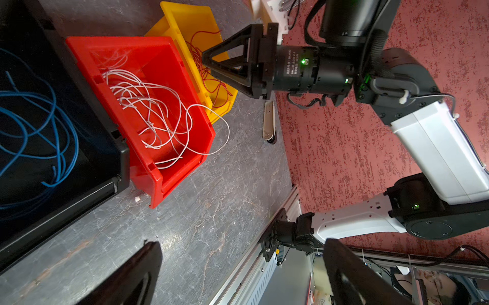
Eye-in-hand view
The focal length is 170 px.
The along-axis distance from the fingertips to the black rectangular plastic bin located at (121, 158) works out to 8.7 centimetres.
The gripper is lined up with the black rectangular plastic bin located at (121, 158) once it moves 12.0 centimetres to the left and 0.5 centimetres up.
